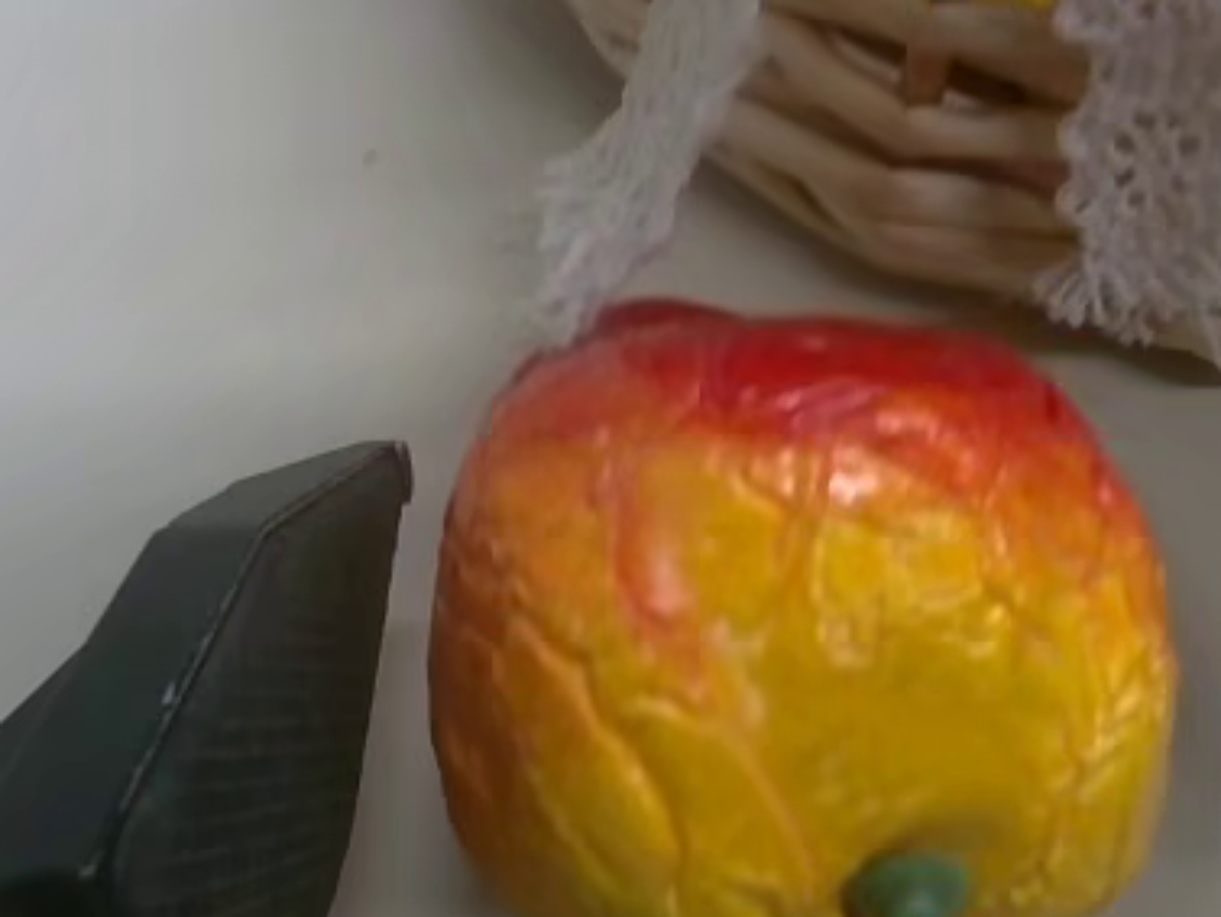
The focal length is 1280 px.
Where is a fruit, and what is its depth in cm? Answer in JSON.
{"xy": [795, 639], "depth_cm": 7.3}
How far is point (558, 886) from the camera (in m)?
0.07
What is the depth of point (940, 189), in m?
0.12
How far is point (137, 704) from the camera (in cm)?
6.2
